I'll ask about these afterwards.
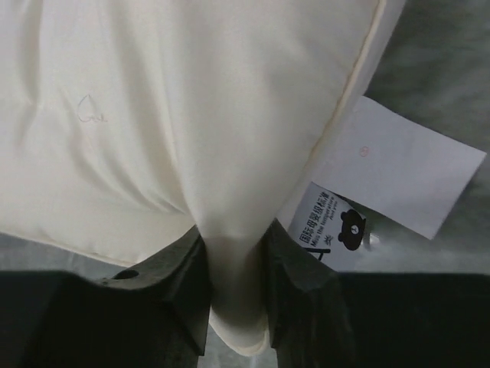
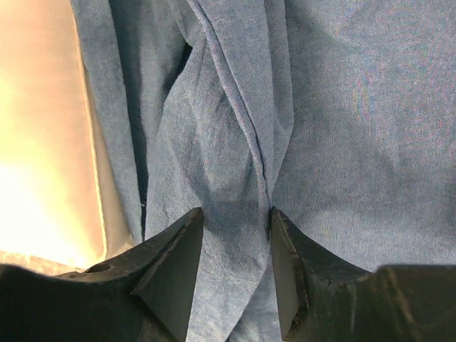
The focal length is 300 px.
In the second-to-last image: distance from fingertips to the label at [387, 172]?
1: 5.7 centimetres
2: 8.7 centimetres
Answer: 2: 8.7 centimetres
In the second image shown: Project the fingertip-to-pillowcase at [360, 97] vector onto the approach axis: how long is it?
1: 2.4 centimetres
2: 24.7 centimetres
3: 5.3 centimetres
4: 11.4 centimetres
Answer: 3: 5.3 centimetres
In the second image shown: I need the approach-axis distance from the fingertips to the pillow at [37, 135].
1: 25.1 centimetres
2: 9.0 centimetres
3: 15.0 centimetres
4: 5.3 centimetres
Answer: 4: 5.3 centimetres
